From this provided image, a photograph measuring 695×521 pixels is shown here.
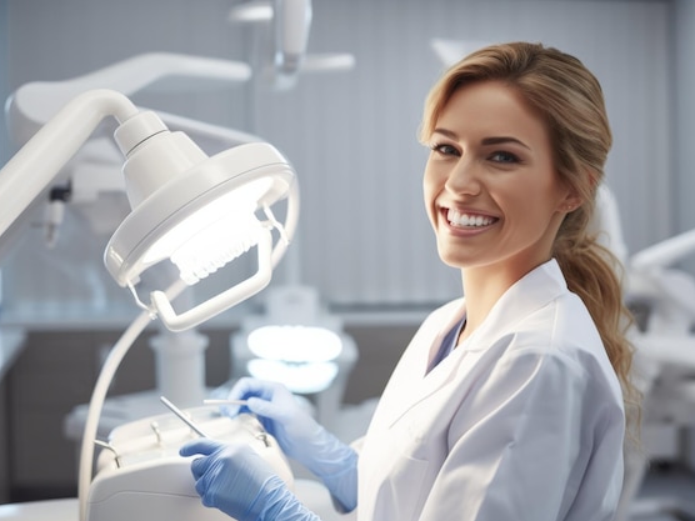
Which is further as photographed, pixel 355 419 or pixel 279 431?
pixel 355 419

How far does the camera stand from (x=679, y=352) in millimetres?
2880

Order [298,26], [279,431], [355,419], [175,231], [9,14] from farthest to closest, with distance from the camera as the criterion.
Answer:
[9,14] > [355,419] > [298,26] > [279,431] > [175,231]

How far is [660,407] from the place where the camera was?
299 cm

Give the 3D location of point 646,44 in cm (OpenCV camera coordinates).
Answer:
(134, -97, 376)

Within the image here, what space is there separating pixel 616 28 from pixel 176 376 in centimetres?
267

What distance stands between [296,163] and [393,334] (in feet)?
2.72

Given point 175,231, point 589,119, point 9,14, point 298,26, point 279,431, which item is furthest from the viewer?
point 9,14

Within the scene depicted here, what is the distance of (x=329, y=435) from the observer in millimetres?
1458

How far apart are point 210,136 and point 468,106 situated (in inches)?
23.9

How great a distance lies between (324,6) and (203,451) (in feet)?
9.02

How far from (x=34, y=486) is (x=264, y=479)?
270cm

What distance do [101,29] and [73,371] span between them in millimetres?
1387

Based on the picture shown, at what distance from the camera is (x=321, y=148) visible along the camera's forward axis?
3.59 metres

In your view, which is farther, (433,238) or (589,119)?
(433,238)

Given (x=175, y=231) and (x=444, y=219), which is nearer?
(x=175, y=231)

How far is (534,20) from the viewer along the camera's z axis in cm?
367

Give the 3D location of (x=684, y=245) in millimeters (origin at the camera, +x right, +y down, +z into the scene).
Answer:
(1164, -52, 2905)

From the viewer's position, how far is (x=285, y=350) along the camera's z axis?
254 cm

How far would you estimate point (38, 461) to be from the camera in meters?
3.45

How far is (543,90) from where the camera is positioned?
1.10m

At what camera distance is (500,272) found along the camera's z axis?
1.25m

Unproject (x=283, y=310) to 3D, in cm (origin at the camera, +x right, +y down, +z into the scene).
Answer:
(-22, 17, 295)
